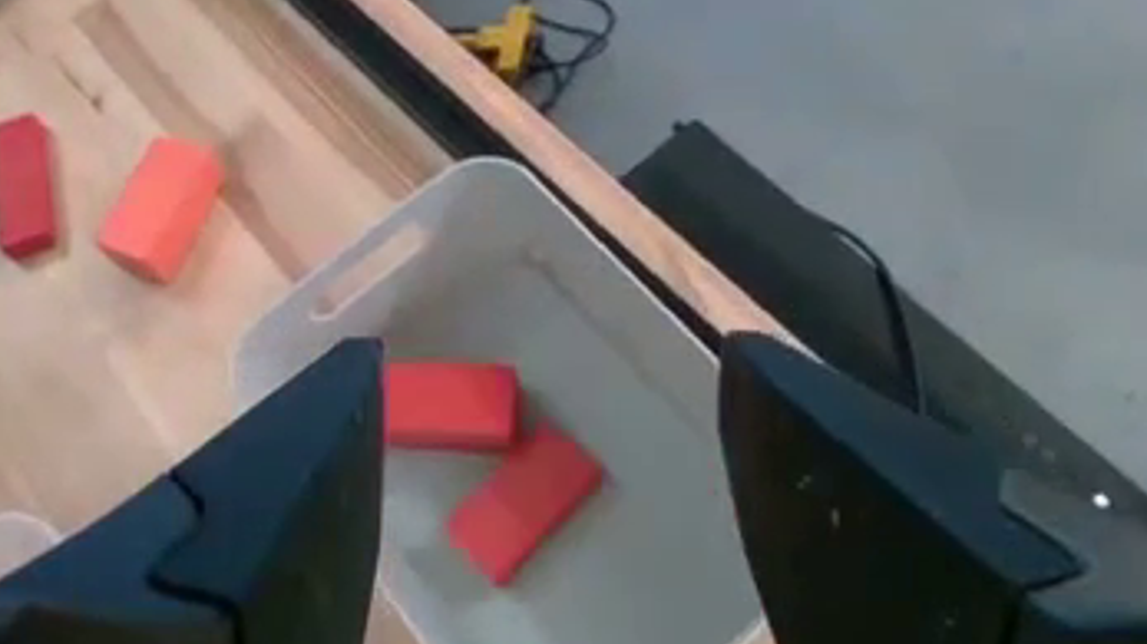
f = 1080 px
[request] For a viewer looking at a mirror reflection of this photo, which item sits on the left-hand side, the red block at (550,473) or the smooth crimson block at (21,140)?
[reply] the red block
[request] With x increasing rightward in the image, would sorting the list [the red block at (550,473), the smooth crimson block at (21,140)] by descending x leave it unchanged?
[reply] yes
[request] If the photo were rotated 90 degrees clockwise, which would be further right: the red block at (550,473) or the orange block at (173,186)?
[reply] the orange block
